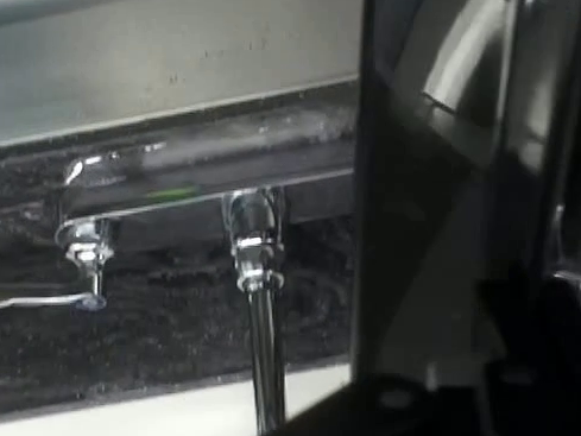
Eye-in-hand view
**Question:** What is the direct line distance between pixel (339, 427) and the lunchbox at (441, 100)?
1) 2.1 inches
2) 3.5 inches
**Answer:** 2

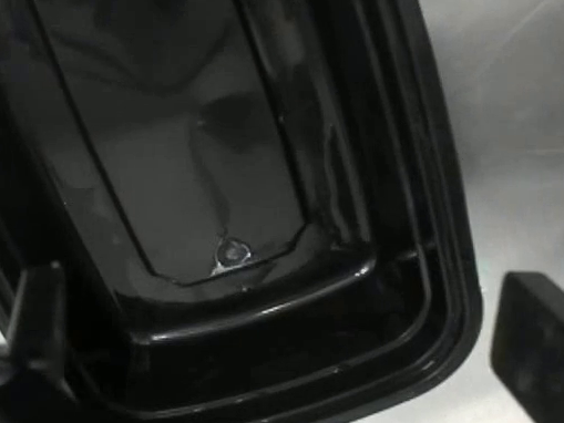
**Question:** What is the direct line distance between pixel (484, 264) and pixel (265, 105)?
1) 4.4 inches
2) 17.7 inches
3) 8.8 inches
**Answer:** 1

